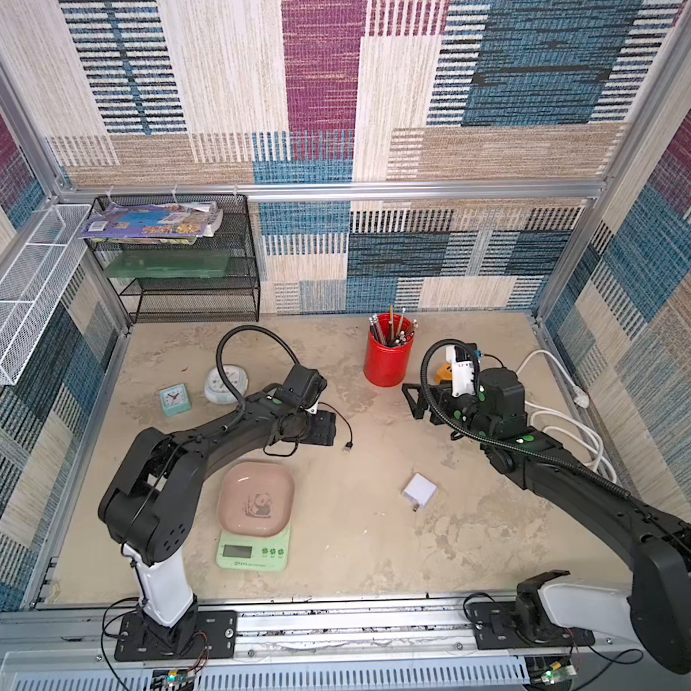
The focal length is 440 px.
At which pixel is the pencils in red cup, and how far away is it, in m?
(391, 334), 1.036 m
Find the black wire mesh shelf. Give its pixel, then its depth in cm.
(216, 274), 96.2 cm
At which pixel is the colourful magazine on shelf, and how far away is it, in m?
(155, 220), 0.843 m
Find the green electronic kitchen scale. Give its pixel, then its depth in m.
(273, 550), 0.818 m
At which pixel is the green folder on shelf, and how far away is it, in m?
(127, 263), 1.013 m
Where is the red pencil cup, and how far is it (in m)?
(385, 369), 1.037 m
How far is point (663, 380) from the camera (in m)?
0.842
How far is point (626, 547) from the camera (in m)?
0.468
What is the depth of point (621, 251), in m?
0.948
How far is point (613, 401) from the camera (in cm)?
98.8
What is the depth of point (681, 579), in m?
0.419
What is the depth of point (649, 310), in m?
0.872
